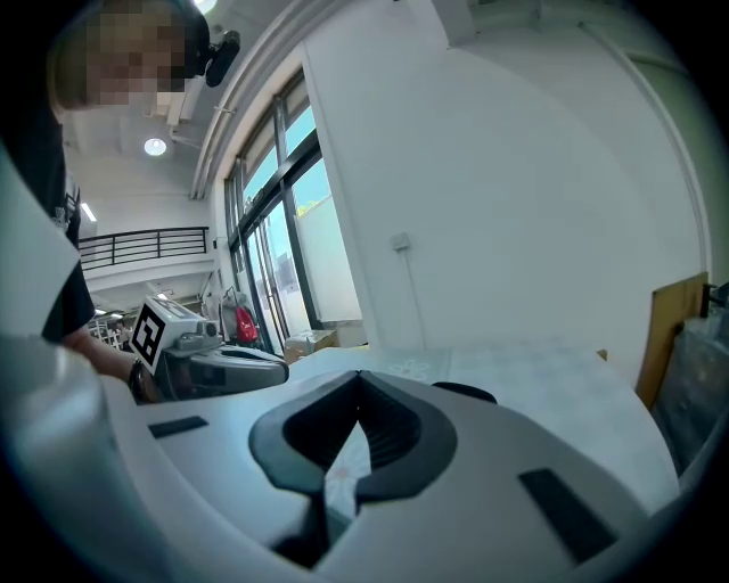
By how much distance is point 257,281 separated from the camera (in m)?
2.638

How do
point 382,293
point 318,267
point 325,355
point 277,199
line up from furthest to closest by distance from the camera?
1. point 277,199
2. point 318,267
3. point 382,293
4. point 325,355

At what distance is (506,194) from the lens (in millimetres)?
579

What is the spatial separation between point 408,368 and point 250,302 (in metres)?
3.151

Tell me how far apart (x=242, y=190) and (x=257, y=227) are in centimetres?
139.0

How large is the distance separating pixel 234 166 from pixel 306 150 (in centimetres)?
325.4

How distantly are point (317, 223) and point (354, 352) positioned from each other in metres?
1.369

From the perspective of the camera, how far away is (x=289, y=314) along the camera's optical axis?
7.235ft

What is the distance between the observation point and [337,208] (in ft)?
3.540

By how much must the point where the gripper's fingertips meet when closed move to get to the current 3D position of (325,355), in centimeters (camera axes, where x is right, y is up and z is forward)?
(-19.2, -30.2, 74.5)

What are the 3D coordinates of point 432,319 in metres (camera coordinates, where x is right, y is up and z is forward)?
(0.366, -0.168, 0.873)

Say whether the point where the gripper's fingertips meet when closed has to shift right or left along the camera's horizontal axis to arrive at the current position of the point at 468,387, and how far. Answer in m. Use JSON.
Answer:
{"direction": "right", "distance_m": 0.238}

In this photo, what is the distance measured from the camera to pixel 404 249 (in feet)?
2.944

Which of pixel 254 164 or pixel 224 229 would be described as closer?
pixel 254 164

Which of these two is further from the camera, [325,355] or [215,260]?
[215,260]

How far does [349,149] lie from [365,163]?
19.2 cm

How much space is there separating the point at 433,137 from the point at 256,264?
113.50 inches

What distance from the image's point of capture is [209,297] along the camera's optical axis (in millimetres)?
3808

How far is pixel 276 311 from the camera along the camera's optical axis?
2.350m

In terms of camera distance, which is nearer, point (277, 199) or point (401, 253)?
point (401, 253)

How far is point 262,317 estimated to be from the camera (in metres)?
2.753

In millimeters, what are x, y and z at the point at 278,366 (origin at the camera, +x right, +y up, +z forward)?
(-89, -82, 161)

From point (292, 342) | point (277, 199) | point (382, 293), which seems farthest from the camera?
point (277, 199)

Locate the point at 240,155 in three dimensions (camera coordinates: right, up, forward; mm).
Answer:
(-2771, 2999, 2825)

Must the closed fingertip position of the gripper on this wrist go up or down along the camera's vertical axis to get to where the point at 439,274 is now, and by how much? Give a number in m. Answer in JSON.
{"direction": "up", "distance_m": 0.117}

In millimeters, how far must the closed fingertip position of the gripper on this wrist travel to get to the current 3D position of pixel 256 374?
111

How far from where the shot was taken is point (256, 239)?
2418 millimetres
